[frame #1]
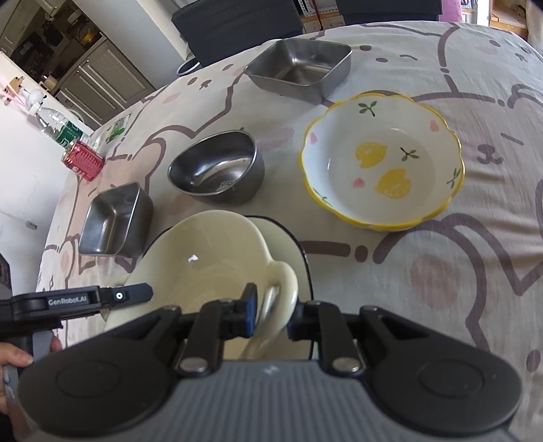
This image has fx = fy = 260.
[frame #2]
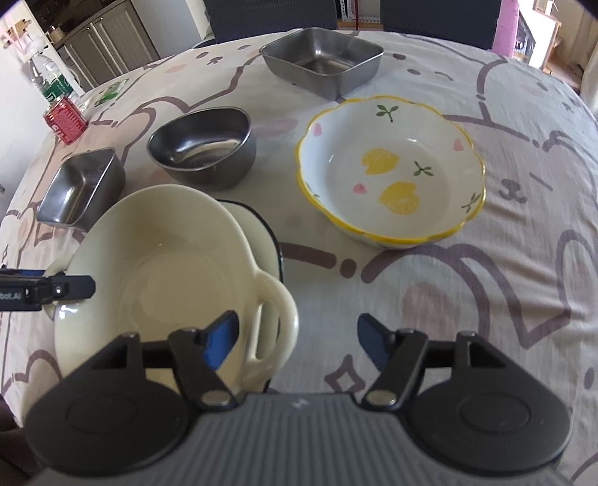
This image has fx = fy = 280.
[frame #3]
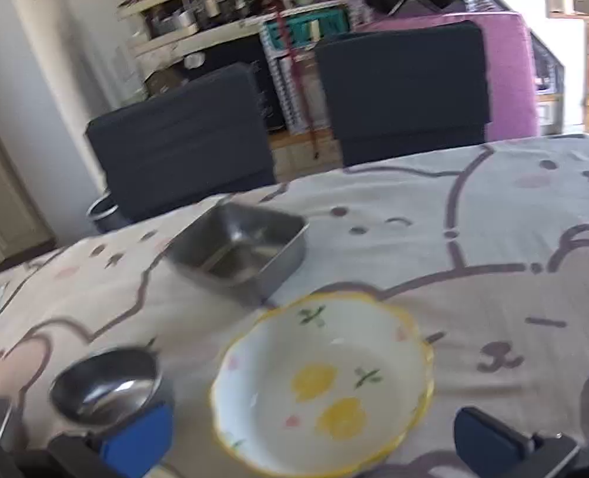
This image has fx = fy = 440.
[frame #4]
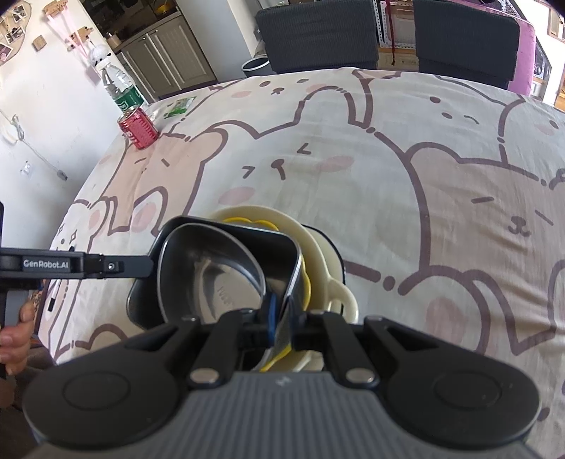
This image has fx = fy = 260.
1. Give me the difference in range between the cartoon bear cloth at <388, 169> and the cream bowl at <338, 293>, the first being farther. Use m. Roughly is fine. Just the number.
0.12
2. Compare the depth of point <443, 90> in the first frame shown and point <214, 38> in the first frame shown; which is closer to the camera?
point <443, 90> in the first frame shown
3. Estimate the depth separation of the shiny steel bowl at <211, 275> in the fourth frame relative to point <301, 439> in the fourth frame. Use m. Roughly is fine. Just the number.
0.16
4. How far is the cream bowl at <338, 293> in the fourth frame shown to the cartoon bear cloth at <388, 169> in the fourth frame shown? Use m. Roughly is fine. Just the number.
0.20
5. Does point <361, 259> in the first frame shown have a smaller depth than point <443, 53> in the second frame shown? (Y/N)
Y
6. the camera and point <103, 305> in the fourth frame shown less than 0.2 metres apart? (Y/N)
N
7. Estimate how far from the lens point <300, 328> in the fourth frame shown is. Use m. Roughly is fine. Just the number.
0.09
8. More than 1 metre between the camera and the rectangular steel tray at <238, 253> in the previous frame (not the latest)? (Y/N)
N
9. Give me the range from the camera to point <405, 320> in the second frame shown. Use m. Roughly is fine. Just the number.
0.19
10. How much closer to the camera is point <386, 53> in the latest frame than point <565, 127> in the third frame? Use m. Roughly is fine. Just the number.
0.59
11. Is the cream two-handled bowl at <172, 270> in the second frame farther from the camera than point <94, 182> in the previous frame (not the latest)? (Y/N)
N
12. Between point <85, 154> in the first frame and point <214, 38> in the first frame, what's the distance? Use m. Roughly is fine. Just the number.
0.59
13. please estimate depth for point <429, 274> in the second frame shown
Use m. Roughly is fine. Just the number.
0.20
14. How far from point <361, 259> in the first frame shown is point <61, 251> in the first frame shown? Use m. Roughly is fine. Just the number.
0.59
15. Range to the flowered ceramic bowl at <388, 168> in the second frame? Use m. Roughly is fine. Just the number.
0.23
